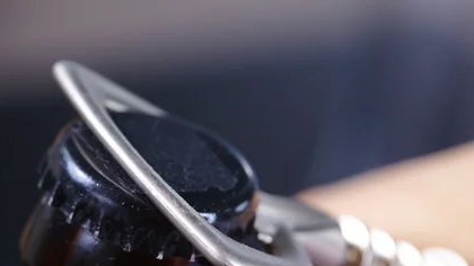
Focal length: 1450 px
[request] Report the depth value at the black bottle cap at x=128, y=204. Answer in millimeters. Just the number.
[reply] 192
